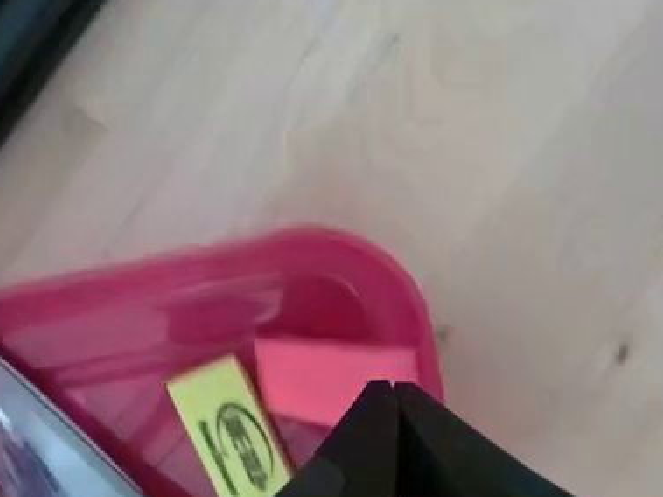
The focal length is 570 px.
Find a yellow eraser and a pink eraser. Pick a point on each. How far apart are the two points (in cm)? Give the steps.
Yellow eraser: pixel (231, 436), depth: about 14.6 cm
Pink eraser: pixel (314, 373), depth: about 13.6 cm
Difference across the image: about 2.8 cm
Depth difference = 14.6 - 13.6 = 1.0 cm
Distance = sqrt(difference across the image^2 + depth difference^2) = sqrt(2.8^2 + 1.0^2) = 3.0 cm
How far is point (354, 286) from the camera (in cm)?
14.3
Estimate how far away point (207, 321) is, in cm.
14.7
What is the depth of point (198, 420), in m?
0.145
